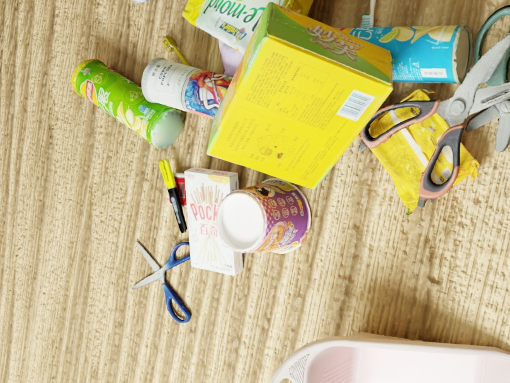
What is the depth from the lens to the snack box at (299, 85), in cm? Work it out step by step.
Edges: (335, 28), (272, 176)
Real span parallel to the image plane ≈ 19.5 cm
Span in pixels = √((335 - 272)² + (176 - 28)²) = 161 px
Focal length ≈ 580 px
Distance = focal length × real span / span in pixels = 580 × 19.5 / 161 = 70.2 cm
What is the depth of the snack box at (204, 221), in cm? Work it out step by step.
Edges: (211, 169), (216, 272)
Real span parallel to the image plane ≈ 15.6 cm
Span in pixels = √((216 - 211)² + (272 - 169)²) = 103 px
Distance = focal length × real span / span in pixels = 580 × 15.6 / 103 = 87.8 cm
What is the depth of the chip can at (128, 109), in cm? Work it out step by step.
Edges: (74, 69), (179, 135)
Real span parallel to the image plane ≈ 20.6 cm
Span in pixels = √((179 - 74)² + (135 - 69)²) = 124 px
Distance = focal length × real span / span in pixels = 580 × 20.6 / 124 = 96.4 cm
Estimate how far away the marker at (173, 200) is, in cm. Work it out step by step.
Edges: (162, 159), (185, 231)
Real span parallel to the image plane ≈ 12.1 cm
Span in pixels = √((185 - 162)² + (231 - 159)²) = 76 px
Distance = focal length × real span / span in pixels = 580 × 12.1 / 76 = 92.3 cm
